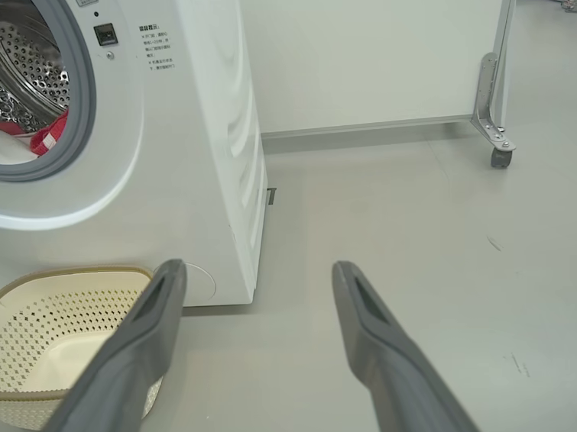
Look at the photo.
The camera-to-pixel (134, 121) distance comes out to 45.6cm.
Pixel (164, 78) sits 42.2cm from the camera.
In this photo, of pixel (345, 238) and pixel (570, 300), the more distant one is pixel (345, 238).
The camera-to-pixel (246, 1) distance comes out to 91.0cm.
